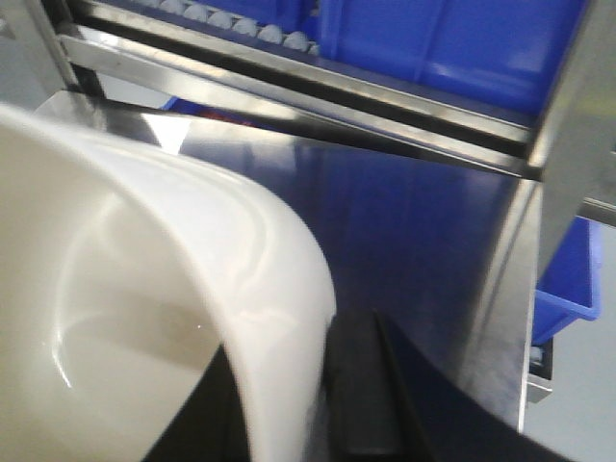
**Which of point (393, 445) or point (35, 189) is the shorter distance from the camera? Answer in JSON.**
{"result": "point (393, 445)"}

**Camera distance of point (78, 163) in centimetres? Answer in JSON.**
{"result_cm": 16.4}

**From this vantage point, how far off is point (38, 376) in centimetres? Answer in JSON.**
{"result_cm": 17.0}

